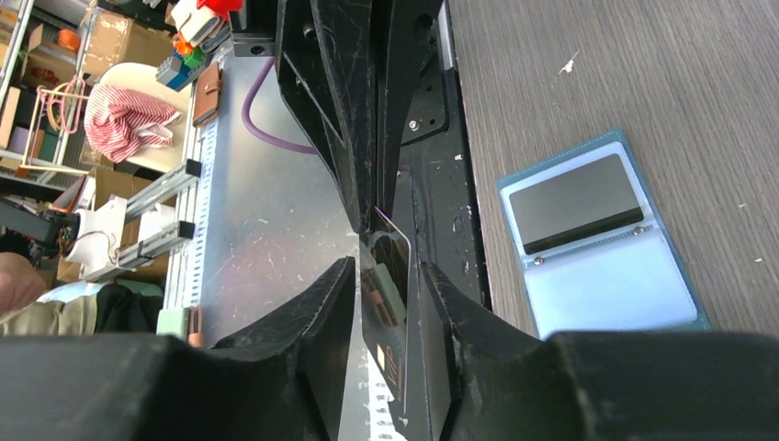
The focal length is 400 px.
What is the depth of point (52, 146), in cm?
295.1
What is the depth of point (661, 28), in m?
0.298
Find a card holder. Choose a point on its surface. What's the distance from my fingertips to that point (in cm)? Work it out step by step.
Where the fingertips would meet: at (383, 267), depth ≈ 14.9 cm
Card holder: at (607, 284), depth ≈ 26.8 cm
Ahead = object depth − fingertip depth = 26.8 − 14.9 = 11.9 cm
Right of the fingertips ≈ 14.9 cm
Down from the fingertips ≈ 2.5 cm
Straight-line distance = √(ahead² + right² + down²) = √(11.9² + 14.9² + 2.5²) = 19.2 cm
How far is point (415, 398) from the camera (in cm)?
35.0
